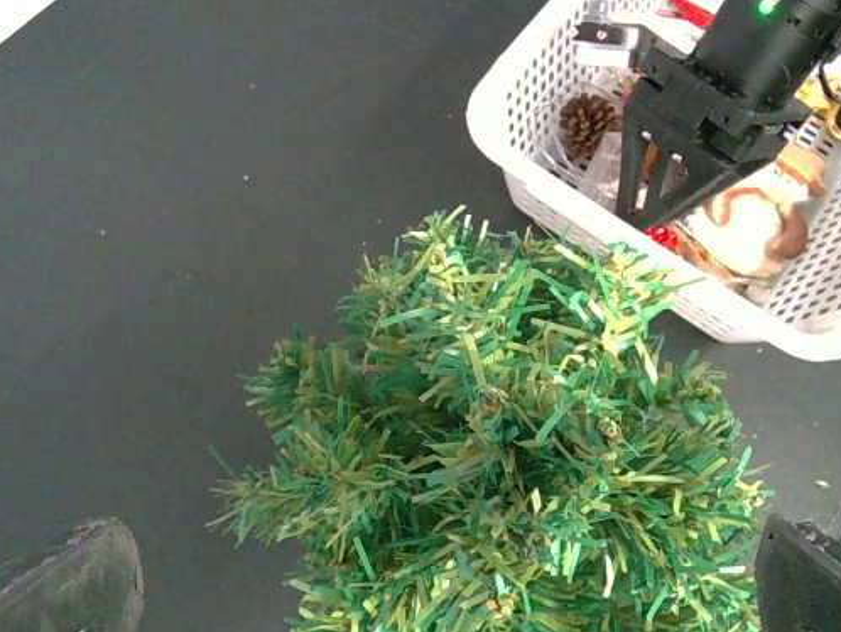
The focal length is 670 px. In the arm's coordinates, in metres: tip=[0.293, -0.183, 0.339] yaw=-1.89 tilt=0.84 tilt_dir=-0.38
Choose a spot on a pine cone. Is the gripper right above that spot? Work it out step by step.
Pine cone: pixel (586, 119)
Going straight down, the gripper lands at: (433, 573)
Gap right in the image ≈ 0.113 m
Gap up in the image ≈ 0.314 m
Image right, in the arm's axes = (cos(yaw), sin(yaw)) = (cos(-1.89), sin(-1.89)) = (-0.314, -0.949)
Image up, in the arm's axes = (-sin(yaw), cos(yaw)) = (0.949, -0.314)
Move = gap right * image right + gap up * image up = 0.113 * (-0.314, -0.949) + 0.314 * (0.949, -0.314) = (0.263, -0.206) m
New position = tip + move = (0.293, -0.183) + (0.263, -0.206) = (0.556, -0.389) m
Length of the move = sqrt(0.263^2 + (-0.206)^2) = 0.334 m
Lined up (within 0.02 m)? 0.334 >= 0.02, so no
